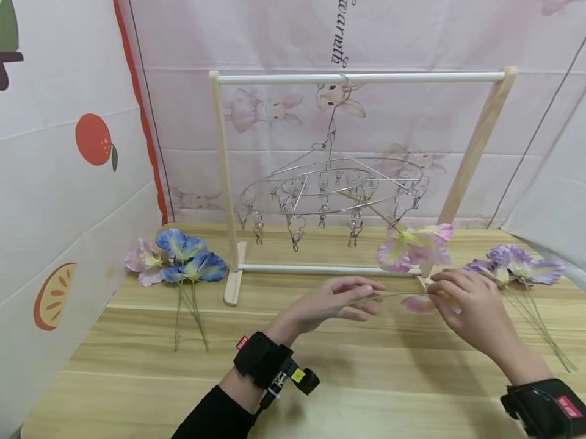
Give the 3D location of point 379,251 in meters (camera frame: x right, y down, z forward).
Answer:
(0.155, 0.064, 0.547)

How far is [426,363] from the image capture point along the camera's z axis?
0.50m

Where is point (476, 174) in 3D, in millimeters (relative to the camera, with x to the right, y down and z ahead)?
(478, -131, 817)

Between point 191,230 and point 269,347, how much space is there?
60.4 centimetres

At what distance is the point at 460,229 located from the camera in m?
0.92

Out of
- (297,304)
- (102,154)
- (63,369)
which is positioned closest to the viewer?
(297,304)

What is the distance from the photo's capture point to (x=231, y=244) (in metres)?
0.62

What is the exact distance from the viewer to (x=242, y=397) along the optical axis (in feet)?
1.13

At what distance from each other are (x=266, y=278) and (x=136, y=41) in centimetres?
63.5

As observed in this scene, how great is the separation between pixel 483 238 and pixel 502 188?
0.15 meters

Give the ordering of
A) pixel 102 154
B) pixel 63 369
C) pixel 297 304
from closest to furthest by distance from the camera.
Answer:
1. pixel 297 304
2. pixel 63 369
3. pixel 102 154

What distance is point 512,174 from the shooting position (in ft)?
2.64

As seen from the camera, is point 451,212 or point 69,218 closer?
point 69,218

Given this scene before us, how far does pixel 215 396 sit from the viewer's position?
13.70 inches

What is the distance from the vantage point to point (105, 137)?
531 mm

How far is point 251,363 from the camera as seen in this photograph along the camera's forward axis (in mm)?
353

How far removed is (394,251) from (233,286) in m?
0.33

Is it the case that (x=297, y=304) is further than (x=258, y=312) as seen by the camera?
No

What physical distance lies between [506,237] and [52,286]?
3.458 feet

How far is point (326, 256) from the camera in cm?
75.1

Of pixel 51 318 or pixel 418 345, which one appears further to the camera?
pixel 418 345

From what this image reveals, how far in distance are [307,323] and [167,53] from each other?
0.67 meters

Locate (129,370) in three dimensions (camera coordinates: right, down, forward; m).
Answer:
(-0.265, 0.273, 0.453)
